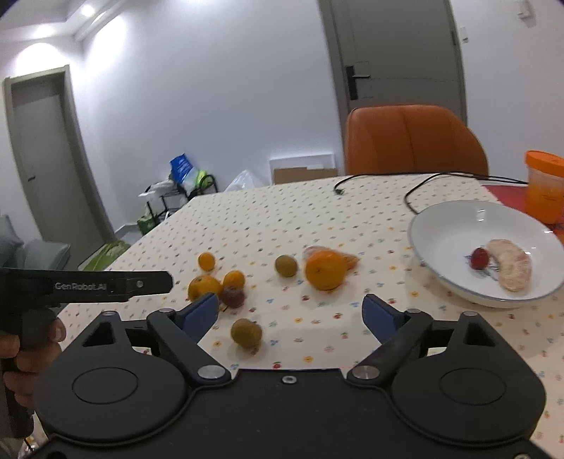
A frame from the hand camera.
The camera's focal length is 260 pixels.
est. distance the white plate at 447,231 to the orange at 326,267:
17.7 cm
